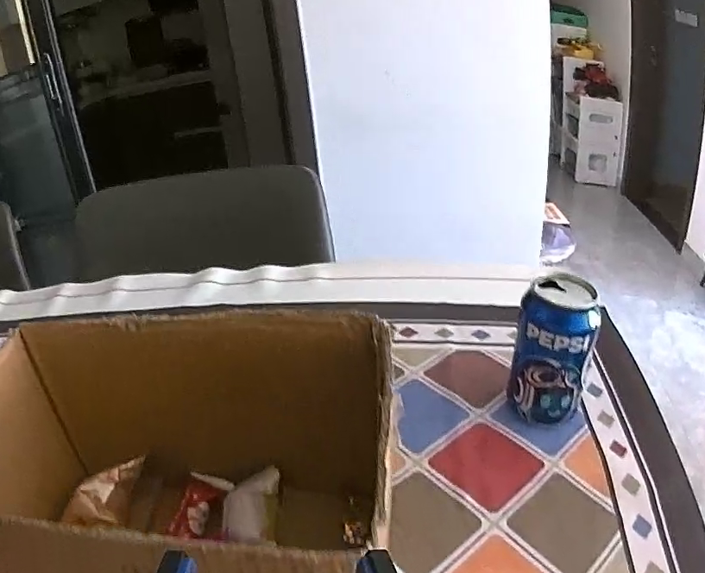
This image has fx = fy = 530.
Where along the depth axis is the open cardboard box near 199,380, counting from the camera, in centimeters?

Around 29.1 centimeters.

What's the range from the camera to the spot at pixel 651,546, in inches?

Around 11.4 inches.

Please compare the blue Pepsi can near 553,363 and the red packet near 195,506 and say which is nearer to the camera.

The red packet is closer.

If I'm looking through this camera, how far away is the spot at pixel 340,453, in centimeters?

Maybe 30.9 centimeters.

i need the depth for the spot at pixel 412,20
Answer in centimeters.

It's roughly 114.8 centimeters from the lens.

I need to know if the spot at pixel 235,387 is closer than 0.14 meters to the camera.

no

